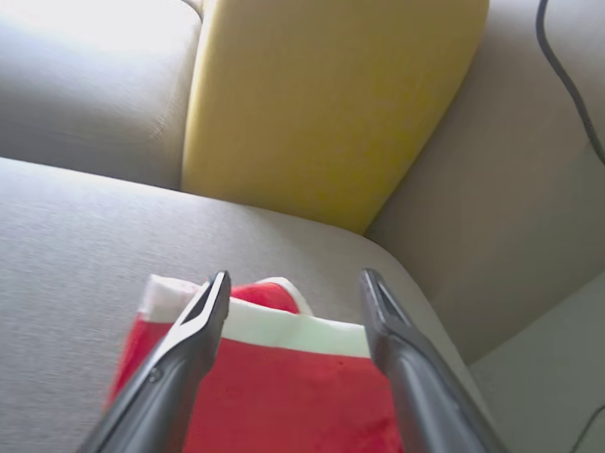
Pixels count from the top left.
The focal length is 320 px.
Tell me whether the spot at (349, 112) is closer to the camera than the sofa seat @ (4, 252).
No
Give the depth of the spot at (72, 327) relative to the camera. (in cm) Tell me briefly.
Seen from the camera, the spot at (72, 327) lies at a depth of 19.3 centimeters.
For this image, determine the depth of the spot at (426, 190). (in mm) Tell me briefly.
The camera sees the spot at (426, 190) at a depth of 483 millimeters.
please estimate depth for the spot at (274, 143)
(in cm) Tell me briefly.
The z-distance from the camera to the spot at (274, 143) is 41.2 centimeters.
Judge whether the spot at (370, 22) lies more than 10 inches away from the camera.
Yes
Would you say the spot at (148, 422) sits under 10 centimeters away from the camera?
Yes
